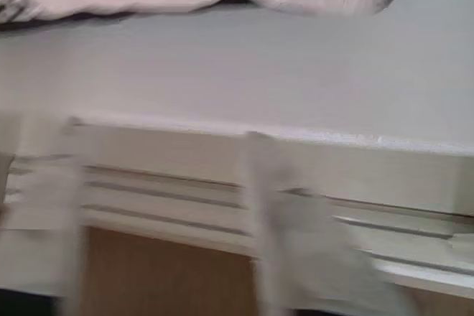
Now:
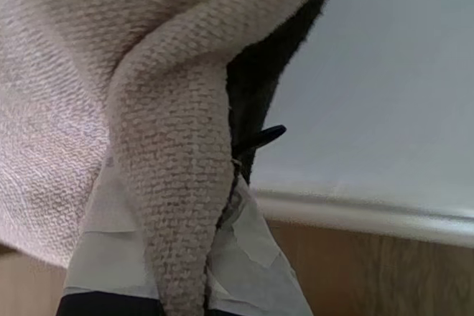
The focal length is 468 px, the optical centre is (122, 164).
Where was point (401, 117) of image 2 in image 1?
[315, 166]
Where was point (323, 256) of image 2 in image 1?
[236, 282]
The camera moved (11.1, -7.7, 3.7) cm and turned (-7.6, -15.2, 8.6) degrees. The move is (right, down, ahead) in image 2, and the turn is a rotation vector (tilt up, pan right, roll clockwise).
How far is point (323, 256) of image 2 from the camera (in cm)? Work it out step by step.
Same point in image 1: (236, 282)
Lens distortion: small
Corrected for the turn = (236, 282) rotated by (7.6, 15.2, -8.6) degrees = (389, 197)
Disparity in x = 389 - 323 = 66 px
Pixels from centre = 389 - 122 = 267 px
Depth = (focal length * move right - pixels from centre * move ahead) / disparity = (468 * 11.1 - 267 * 3.7) / 66 = (5194.8 - 987.9) / 66 = 4206.9 / 66 = 63.7 cm
